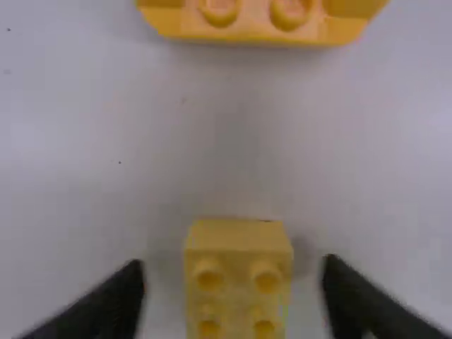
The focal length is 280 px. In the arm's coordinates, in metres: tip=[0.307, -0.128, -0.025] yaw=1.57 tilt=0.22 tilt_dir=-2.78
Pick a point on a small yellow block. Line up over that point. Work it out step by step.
Small yellow block: at (238, 271)
Spot straight below the gripper: (233, 272)
Gap right in the picture ≈ 0.002 m
Gap up in the picture ≈ 0.010 m
Picture right, in the arm's axes = (cos(yaw), sin(yaw)) = (cos(1.57), sin(1.57)) = (0.001, 1.000)
Picture up, in the arm's axes = (-sin(yaw), cos(yaw)) = (-1.000, 0.001)
Move = gap right · picture right + gap up · picture up = 0.002 · (0.001, 1.000) + 0.010 · (-1.000, 0.001) = (-0.010, 0.002) m
Target = tip + move = (0.307, -0.128) + (-0.010, 0.002) = (0.297, -0.126) m
Distance to move = √((-0.010)² + 0.002²) = 0.010 m
Lined up already (within 0.02 m)? 0.010 < 0.02, so yes
